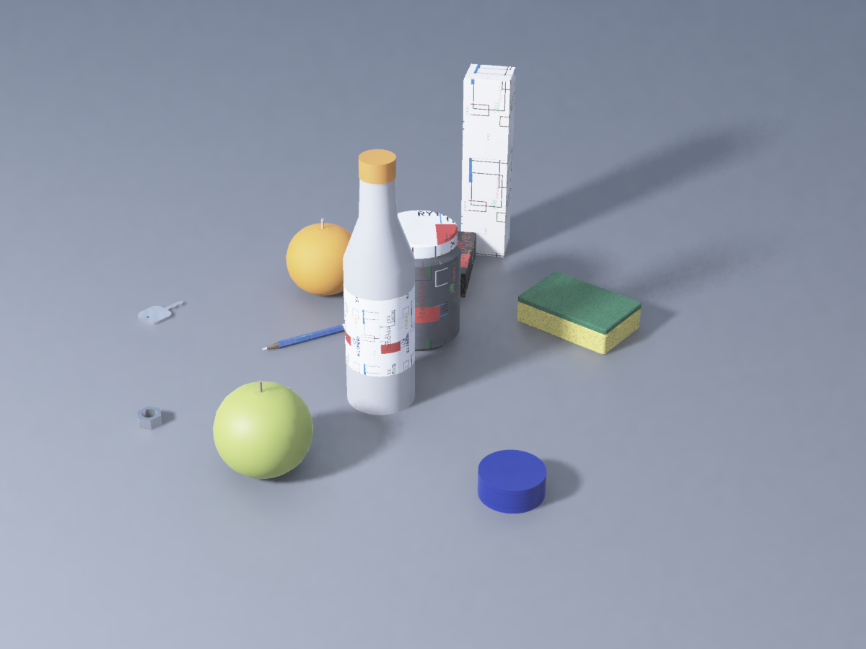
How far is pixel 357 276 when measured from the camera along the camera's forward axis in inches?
46.09

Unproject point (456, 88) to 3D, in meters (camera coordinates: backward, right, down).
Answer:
(-1.879, 0.031, -0.312)

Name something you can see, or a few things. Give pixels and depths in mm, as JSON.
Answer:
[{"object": "nut", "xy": [149, 417], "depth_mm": 1213}, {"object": "cap", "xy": [512, 481], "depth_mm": 1120}]

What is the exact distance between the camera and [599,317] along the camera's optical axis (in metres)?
1.324

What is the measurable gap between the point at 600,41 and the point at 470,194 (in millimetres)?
674

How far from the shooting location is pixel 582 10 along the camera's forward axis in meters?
2.147

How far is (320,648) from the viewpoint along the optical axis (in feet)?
3.260

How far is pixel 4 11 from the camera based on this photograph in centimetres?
212.9

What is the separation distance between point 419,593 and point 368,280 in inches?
10.56

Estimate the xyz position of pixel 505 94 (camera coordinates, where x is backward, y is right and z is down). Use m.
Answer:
(-1.387, 0.071, -0.224)

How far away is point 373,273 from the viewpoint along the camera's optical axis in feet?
3.821

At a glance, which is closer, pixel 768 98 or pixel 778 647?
pixel 778 647

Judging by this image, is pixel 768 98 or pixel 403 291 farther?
pixel 768 98

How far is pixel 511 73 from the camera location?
1399 mm

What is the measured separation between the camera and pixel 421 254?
4.163 ft

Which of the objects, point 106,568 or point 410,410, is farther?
point 410,410

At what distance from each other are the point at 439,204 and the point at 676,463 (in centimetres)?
51.5

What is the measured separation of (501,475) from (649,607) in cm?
16.4
